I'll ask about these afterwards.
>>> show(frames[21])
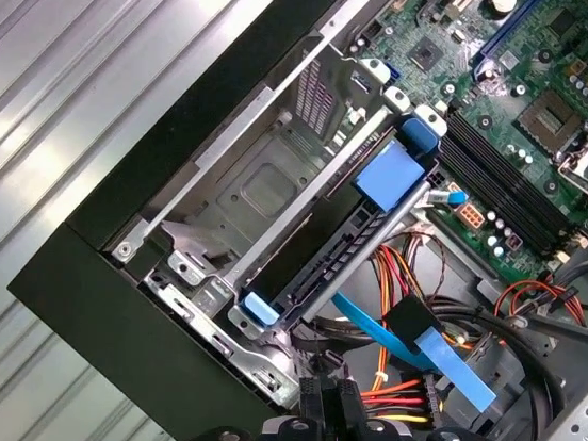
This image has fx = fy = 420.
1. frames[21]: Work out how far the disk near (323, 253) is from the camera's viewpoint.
190 mm
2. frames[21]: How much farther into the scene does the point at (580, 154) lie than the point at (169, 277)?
142 mm
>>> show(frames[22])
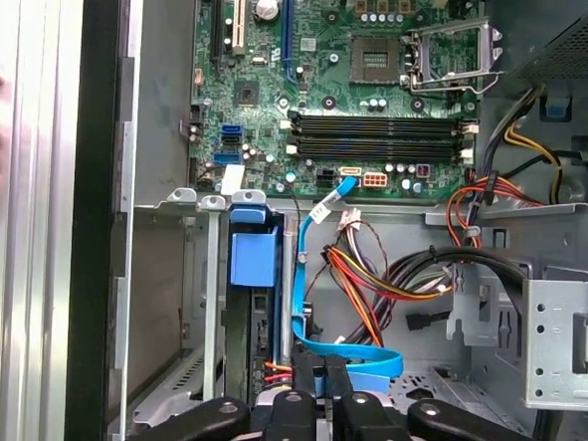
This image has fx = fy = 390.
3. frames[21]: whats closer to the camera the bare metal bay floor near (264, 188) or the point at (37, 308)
The point at (37, 308)
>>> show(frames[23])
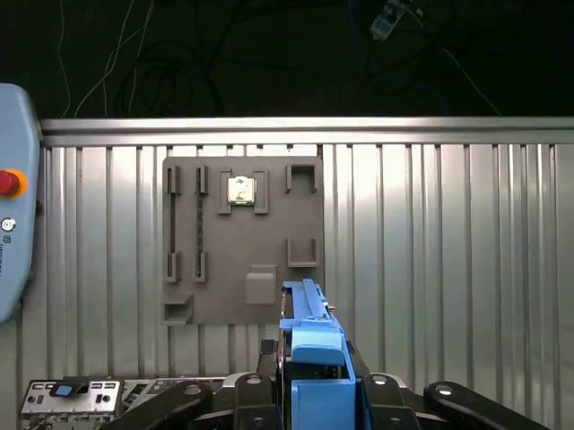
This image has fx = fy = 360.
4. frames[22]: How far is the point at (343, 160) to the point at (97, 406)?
244 mm
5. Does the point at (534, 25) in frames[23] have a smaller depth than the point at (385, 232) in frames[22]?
Nope
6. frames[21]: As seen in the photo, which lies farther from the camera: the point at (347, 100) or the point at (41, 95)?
The point at (41, 95)
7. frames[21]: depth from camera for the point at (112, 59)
346 mm
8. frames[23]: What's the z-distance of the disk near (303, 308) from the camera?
177 mm
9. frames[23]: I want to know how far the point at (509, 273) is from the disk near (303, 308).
423 mm
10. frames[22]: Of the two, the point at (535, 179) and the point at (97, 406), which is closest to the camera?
The point at (97, 406)
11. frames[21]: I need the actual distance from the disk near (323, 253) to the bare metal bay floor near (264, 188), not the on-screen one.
160 mm
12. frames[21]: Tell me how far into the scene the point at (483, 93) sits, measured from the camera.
335 mm
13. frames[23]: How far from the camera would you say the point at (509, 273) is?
478 mm
